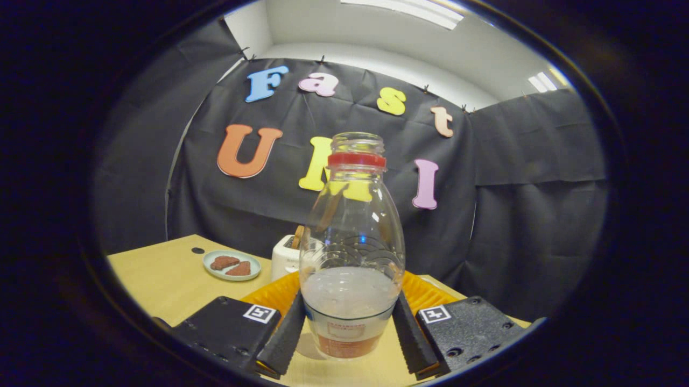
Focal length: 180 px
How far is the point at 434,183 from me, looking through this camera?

Maybe 886 mm.

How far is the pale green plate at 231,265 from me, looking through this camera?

Maybe 440 mm.

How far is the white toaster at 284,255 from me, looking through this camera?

Maybe 376 mm.

